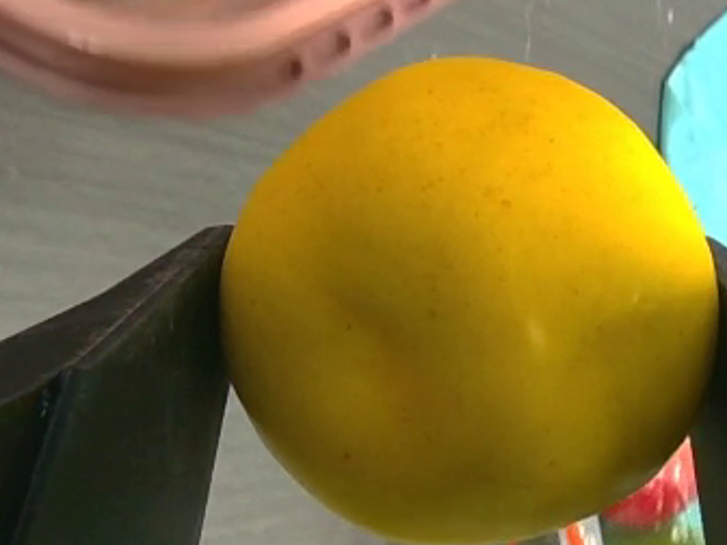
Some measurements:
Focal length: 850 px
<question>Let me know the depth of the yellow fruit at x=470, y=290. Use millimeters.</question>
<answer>Approximately 105 millimeters.</answer>
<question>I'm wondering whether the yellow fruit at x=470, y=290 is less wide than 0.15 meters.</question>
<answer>yes</answer>
